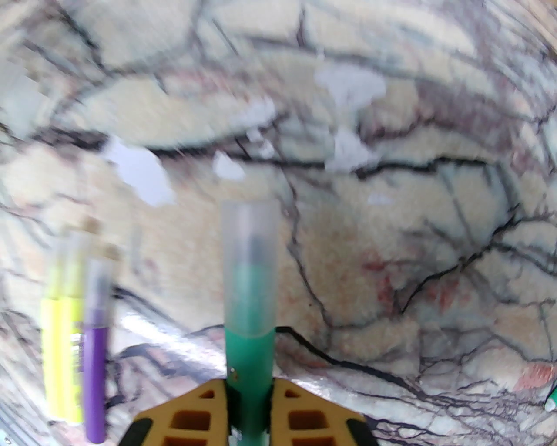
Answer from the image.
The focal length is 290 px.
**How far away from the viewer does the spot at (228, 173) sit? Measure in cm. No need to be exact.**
Somewhere near 13 centimetres.

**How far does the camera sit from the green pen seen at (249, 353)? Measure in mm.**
About 75 millimetres.

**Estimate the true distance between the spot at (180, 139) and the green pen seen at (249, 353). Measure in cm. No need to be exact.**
Roughly 10 centimetres in a straight line.

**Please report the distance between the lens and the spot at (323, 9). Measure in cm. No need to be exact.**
About 13 centimetres from the camera.

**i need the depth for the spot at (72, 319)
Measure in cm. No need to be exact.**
The camera is 13 centimetres from the spot at (72, 319).

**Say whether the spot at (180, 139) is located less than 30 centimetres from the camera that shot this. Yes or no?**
Yes.

